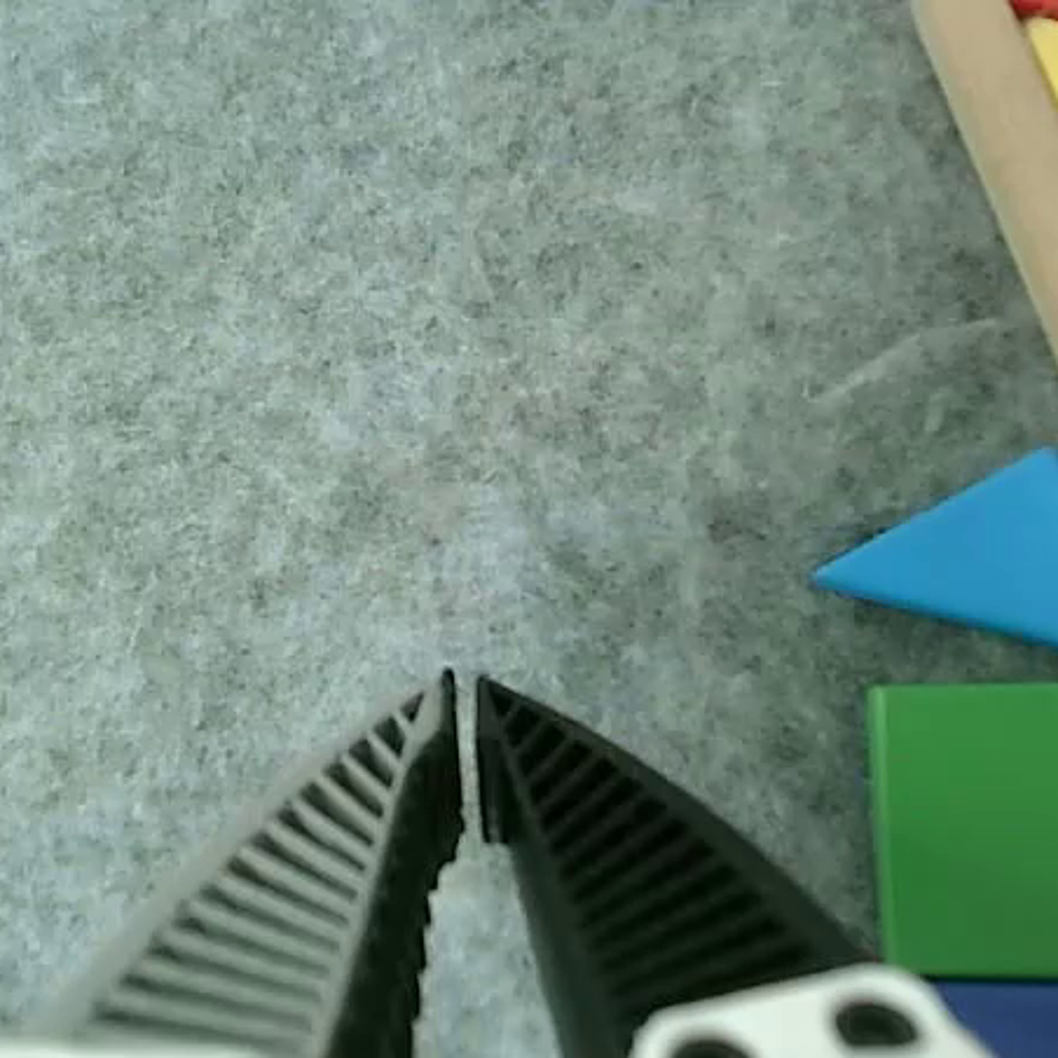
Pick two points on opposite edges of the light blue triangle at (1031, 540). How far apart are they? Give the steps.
True size ≈ 2.4 cm
Edge pixels: (1007, 633), (1055, 450)
Size in pixels = sqrt((1055 - 1007)^2 + (633 - 450)^2) = 189 px
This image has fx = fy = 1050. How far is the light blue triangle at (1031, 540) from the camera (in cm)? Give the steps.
Depth = focal length * true size / size in pixels = 1050 * 2.4 / 189 = 13.3 cm
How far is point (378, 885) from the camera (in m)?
0.092
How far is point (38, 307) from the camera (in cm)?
18.2
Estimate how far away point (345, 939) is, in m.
0.086
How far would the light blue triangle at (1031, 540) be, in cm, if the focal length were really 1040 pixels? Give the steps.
Depth = focal length * true size / size in pixels = 1040 * 2.4 / 189 = 13.2 cm
